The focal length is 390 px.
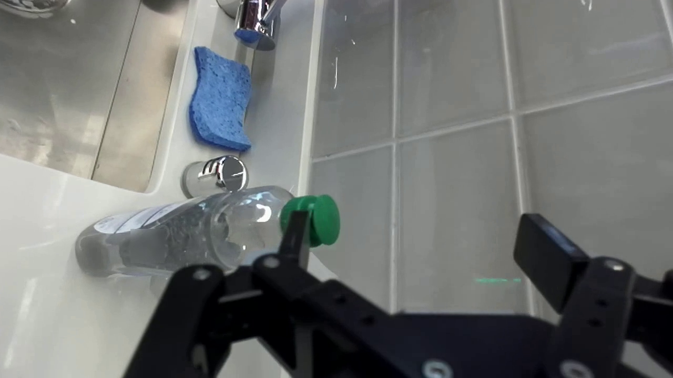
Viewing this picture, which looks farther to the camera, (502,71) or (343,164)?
(343,164)

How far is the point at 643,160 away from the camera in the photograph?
9.64 inches

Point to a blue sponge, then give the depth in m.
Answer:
(220, 100), 0.433 m

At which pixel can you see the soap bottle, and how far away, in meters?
[196, 231], 0.232 meters

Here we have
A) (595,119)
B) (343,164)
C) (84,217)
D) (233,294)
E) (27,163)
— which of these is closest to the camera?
(233,294)

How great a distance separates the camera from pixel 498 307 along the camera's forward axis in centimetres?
26.8

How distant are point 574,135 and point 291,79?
0.984 ft

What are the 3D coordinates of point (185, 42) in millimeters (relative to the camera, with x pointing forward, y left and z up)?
(436, 174, 167)

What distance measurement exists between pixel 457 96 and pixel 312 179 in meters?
0.16

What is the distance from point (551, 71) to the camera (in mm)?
294

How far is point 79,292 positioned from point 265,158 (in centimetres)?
21.3

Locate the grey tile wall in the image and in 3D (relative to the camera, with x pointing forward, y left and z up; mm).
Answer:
(457,63), at (343, -105, 113)

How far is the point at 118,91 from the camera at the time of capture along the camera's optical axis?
0.52 metres

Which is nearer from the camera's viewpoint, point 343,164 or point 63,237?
point 63,237

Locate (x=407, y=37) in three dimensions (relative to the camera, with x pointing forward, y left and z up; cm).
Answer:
(38.4, -6.8, 15.3)

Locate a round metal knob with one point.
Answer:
(215, 175)

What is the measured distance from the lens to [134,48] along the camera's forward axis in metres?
0.54

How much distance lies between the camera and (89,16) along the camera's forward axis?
20.42 inches

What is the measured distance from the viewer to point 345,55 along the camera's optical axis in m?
0.42

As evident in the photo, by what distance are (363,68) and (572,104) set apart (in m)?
0.20

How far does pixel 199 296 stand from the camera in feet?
0.32
